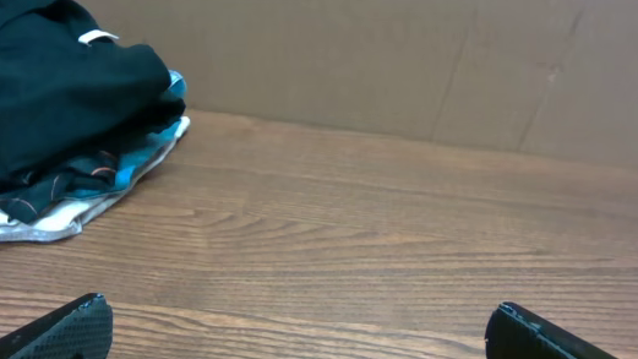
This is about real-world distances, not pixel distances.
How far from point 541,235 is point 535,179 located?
15.0cm

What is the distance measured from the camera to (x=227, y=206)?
0.405 metres

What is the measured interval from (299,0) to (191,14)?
0.148 metres

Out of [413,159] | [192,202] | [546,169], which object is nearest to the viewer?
[192,202]

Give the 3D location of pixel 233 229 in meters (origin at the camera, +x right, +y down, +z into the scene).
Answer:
(-0.082, 0.048, 0.376)

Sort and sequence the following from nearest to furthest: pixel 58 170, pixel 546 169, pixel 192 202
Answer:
1. pixel 58 170
2. pixel 192 202
3. pixel 546 169

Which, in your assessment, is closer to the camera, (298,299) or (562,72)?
(298,299)

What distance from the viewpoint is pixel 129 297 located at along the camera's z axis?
0.953ft

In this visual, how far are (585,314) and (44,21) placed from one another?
0.593 m

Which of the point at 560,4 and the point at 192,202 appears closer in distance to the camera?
the point at 192,202

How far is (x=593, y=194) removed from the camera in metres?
0.563

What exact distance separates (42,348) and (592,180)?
0.697 metres

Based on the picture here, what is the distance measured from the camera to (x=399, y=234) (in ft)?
1.350

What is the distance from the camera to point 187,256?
0.336 m

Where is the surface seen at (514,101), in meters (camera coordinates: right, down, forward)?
(0.293, -0.118, 0.606)

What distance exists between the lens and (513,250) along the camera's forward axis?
0.420 metres

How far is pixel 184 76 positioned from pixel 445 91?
1.267 ft

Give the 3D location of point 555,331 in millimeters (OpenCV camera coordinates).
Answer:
(45, 29, 78)

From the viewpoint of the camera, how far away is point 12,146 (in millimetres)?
287

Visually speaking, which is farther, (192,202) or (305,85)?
(305,85)

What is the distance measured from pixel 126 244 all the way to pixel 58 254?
5.2cm

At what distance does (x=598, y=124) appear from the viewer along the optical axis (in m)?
0.629

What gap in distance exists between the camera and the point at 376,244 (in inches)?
15.48
